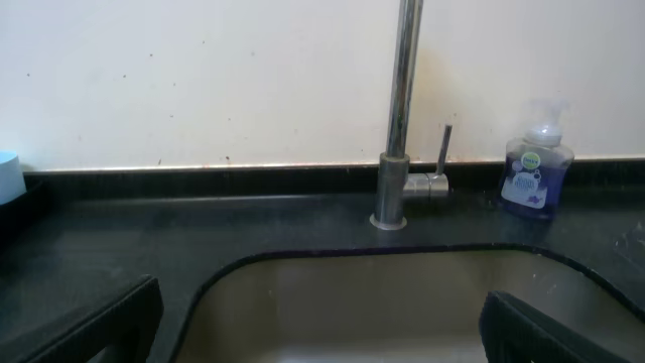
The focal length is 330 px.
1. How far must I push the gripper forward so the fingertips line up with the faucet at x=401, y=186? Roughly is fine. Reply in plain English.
Along the tool axis, the faucet at x=401, y=186 sits beyond the tool tip by 30 cm.
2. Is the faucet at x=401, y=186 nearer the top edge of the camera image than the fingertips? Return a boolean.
True.
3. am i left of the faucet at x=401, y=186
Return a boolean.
true
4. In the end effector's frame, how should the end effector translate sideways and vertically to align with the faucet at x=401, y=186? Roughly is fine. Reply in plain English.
To center the faucet at x=401, y=186 on the tool axis, the gripper moves 10 cm right and 12 cm down.
